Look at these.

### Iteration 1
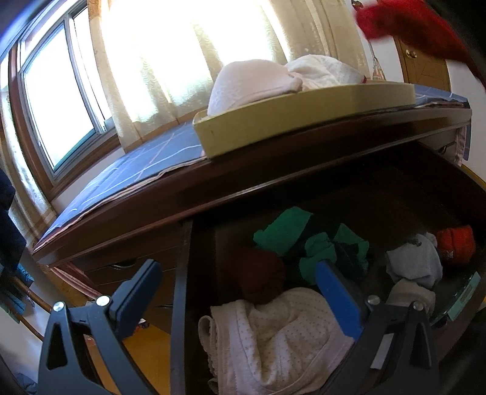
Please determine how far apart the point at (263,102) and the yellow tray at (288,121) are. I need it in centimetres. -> The distance is about 2.8cm.
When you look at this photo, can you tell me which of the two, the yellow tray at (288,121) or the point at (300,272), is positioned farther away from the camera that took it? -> That's the point at (300,272).
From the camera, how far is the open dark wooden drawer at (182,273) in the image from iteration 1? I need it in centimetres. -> Somewhere near 15.5cm.
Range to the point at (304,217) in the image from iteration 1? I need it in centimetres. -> Around 20.5cm.

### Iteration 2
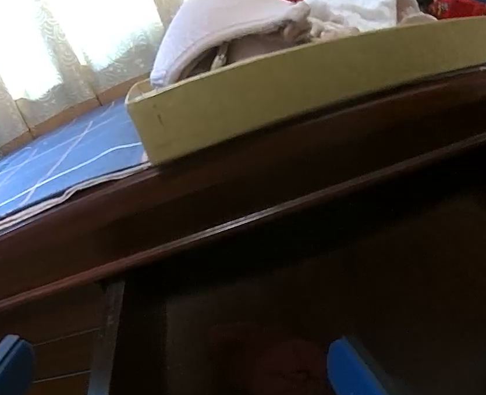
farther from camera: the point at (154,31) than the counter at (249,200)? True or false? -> true
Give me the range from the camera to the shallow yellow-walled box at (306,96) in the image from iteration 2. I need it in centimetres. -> 16.4cm or so.

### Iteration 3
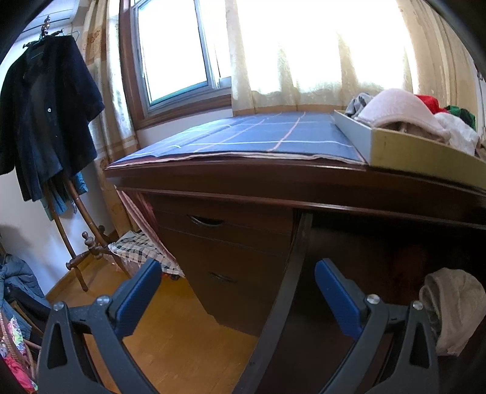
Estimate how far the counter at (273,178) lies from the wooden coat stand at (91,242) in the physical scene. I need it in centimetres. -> Around 120.9cm, point to point.
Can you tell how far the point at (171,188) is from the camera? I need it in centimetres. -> Depth: 25.2cm.
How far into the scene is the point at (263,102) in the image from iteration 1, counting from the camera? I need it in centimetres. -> 12.8cm.
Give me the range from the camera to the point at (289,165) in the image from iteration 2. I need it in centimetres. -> About 18.1cm from the camera.

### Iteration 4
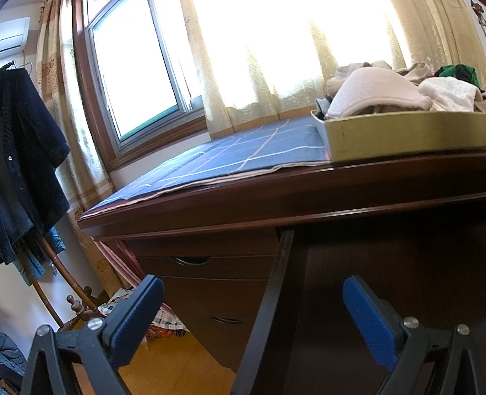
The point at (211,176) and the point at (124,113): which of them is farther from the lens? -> The point at (124,113).
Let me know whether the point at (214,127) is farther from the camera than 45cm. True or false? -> true
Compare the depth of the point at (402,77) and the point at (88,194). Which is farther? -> That's the point at (88,194).
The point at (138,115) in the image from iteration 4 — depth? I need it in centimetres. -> It's about 102.5cm away.

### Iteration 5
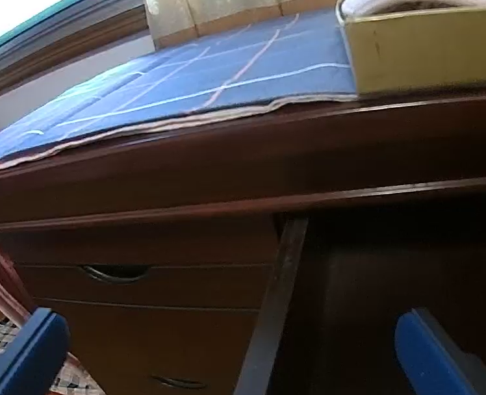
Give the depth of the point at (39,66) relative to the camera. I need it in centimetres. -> Approximately 89.7cm.
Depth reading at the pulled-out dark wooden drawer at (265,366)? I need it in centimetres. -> Approximately 14.0cm.
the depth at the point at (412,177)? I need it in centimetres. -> I'd say 17.1cm.
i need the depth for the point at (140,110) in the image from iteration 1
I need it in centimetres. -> About 58.4cm.
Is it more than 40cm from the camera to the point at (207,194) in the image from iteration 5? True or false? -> false

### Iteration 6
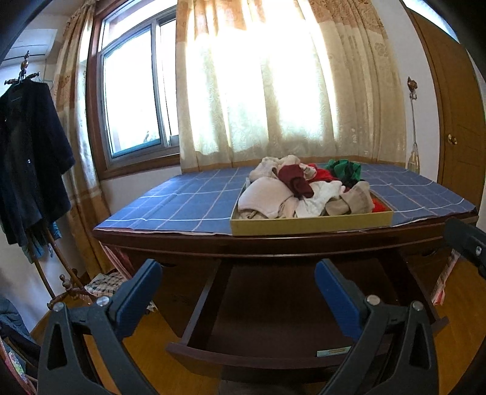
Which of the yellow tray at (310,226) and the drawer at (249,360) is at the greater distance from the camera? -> The yellow tray is further away.
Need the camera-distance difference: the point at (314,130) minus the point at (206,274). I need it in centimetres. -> 26.9cm.
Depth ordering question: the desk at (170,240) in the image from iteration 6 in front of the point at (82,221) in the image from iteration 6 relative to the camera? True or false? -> true
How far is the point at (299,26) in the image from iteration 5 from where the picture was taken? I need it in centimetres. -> About 45.1cm.
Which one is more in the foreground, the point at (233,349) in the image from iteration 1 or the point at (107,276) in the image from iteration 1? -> The point at (233,349) in the image from iteration 1, I think.
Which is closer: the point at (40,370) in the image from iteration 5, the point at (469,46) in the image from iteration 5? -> The point at (40,370) in the image from iteration 5 is closest.
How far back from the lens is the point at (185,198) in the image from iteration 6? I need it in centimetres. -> It's roughly 54.7cm from the lens.
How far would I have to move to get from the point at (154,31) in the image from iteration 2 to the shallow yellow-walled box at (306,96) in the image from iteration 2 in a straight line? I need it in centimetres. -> I get 58.7cm.
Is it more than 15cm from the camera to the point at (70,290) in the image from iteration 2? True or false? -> true
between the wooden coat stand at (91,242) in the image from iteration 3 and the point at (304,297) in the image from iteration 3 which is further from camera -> The wooden coat stand at (91,242) in the image from iteration 3 is the more distant one.
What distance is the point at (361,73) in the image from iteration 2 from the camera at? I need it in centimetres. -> Somewhere near 16.6cm.
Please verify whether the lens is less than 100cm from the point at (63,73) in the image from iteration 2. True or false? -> true
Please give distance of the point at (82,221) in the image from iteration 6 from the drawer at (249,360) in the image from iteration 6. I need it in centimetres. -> 146.4cm or so.
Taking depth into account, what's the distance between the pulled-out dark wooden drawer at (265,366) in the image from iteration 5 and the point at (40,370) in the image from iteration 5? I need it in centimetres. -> Around 8.4cm, point to point.
